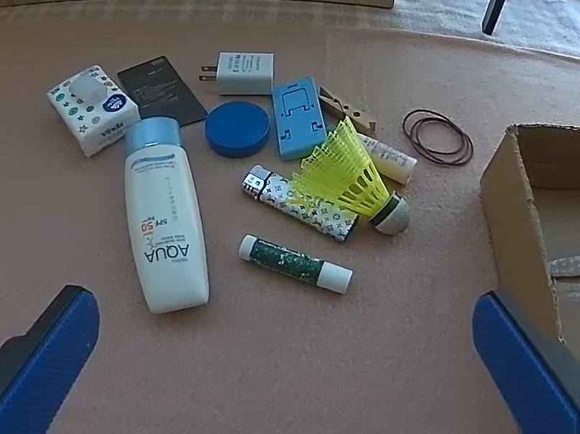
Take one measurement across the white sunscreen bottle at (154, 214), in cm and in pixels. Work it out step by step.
Real size ≈ 4.7 cm
Endpoints: (127, 220), (198, 207)
Size in pixels = √((198 - 127)² + (220 - 207)²) = 72 px
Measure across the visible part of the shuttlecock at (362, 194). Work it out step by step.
Real size ≈ 7.9 cm
Endpoints: (315, 148), (400, 231)
Size in pixels = √((400 - 315)² + (231 - 148)²) = 119 px
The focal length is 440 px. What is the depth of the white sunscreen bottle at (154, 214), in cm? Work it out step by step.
Distance = focal length × real size / size in pixels = 440 × 4.7 / 72 = 28.7 cm
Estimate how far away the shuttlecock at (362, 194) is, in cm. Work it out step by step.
Distance = focal length × real size / size in pixels = 440 × 7.9 / 119 = 29.2 cm
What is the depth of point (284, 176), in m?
0.321
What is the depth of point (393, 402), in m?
0.221
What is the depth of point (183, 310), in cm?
25.6
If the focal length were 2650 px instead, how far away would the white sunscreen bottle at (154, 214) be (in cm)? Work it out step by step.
Distance = focal length × real size / size in pixels = 2650 × 4.7 / 72 = 173.0 cm
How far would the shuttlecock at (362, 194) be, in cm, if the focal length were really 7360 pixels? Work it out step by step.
Distance = focal length × real size / size in pixels = 7360 × 7.9 / 119 = 488.6 cm
